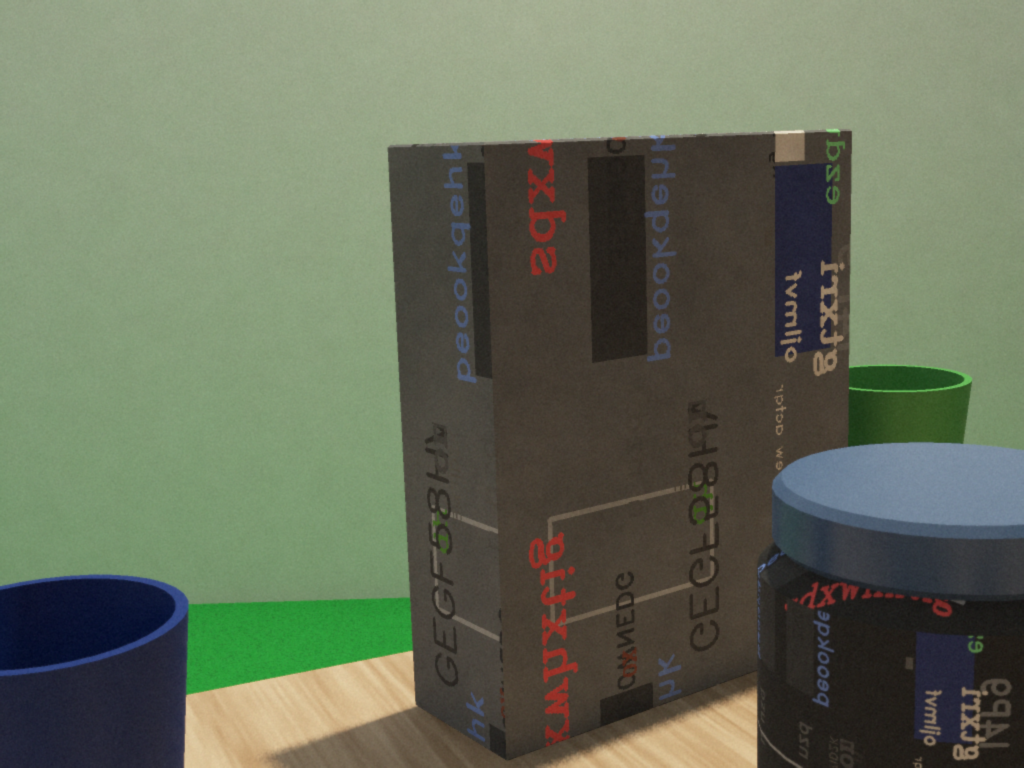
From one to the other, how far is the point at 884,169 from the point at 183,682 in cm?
290.8

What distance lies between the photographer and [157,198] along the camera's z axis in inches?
119.51

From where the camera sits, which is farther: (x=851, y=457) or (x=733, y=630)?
(x=733, y=630)

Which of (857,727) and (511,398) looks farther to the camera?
(511,398)

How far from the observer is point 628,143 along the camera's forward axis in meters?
0.438

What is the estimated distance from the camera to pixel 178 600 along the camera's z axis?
32.0 cm

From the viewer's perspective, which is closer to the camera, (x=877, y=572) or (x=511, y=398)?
(x=877, y=572)

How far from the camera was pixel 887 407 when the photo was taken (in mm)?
548

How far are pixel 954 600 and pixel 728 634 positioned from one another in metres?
0.247

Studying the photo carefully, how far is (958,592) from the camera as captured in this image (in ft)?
0.830

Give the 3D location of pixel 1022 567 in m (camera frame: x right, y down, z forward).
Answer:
(0.096, 0.035, 0.251)

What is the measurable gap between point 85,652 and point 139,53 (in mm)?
2850

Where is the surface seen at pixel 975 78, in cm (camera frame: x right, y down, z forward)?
(103.5, -68.2, 297.8)

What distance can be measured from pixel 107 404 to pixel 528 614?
2.848 meters

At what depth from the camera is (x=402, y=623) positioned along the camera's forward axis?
3.035m

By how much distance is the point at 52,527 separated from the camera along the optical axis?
10.429 ft

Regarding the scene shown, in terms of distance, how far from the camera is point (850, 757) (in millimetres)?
266
